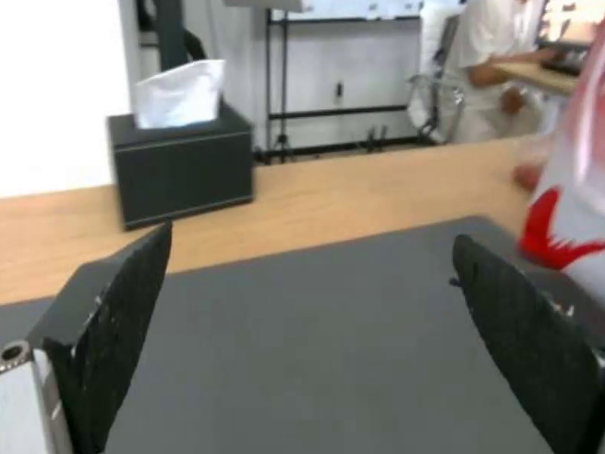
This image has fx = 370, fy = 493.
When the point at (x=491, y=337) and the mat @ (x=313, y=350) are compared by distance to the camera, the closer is the point at (x=491, y=337).
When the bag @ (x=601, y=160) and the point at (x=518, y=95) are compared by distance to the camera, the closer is the bag @ (x=601, y=160).
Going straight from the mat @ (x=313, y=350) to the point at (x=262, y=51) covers 2260mm.
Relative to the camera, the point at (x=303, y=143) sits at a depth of 2759mm.
